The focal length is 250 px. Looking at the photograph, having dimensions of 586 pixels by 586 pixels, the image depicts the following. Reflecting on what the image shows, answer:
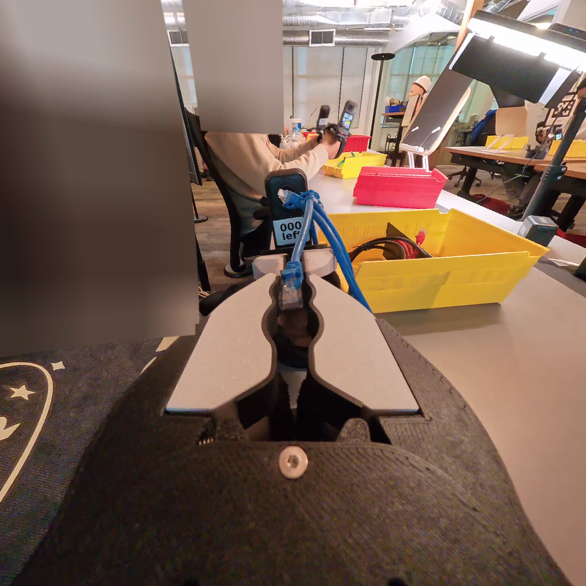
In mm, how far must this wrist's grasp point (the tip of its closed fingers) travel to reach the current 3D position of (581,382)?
390

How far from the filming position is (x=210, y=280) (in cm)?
183.8

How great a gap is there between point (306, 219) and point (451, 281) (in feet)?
1.015

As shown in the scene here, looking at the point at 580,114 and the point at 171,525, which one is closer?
the point at 171,525

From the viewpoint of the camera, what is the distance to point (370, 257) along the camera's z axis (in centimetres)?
53.9

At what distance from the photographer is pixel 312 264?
0.159 metres

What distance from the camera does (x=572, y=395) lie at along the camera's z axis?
0.278 m

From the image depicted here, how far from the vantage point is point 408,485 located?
47 mm

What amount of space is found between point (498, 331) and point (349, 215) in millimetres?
313

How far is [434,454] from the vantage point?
0.180 feet

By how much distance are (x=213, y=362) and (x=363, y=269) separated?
0.281 metres

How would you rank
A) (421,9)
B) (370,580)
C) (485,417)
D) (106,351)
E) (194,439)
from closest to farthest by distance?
(370,580) → (194,439) → (106,351) → (485,417) → (421,9)

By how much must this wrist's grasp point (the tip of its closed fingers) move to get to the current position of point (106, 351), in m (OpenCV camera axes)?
(-0.143, 0.053, 0.044)

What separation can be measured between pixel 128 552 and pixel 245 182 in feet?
3.252

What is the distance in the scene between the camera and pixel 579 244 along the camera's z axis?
1.703 meters

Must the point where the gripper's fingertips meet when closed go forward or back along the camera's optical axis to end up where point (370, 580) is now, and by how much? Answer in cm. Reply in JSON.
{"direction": "back", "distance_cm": 10.8}

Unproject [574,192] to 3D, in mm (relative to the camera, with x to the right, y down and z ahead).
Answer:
(1830, -656, 1600)

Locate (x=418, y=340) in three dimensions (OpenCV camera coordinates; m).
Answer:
(0.178, 0.068, 0.348)

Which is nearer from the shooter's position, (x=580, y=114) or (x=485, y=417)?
(x=485, y=417)

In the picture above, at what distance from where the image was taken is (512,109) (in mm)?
2062

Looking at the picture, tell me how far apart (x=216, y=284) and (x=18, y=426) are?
169.1 centimetres

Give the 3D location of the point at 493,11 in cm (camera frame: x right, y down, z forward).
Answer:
(319.6, -447.2, 391.0)

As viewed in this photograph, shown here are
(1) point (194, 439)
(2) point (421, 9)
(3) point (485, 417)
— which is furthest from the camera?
(2) point (421, 9)

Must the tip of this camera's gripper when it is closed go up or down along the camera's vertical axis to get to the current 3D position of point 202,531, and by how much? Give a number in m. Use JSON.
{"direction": "down", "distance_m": 0.048}

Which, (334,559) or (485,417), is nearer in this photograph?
(334,559)

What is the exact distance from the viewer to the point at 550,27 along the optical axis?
530 mm

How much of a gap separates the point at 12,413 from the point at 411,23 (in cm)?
764.0
